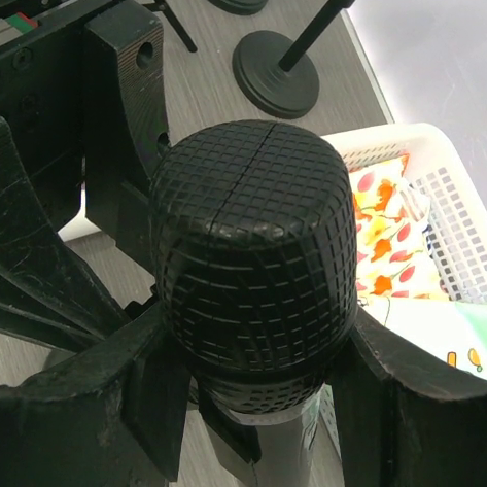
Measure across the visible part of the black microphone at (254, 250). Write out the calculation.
Real span ≈ 7.4 cm
Edge pixels: (246, 121), (266, 424)
Span in the image = √((266 - 246)² + (424 - 121)²) = 304 px
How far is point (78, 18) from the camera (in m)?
0.116
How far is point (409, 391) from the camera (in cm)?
6.4
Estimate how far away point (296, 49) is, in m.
0.483
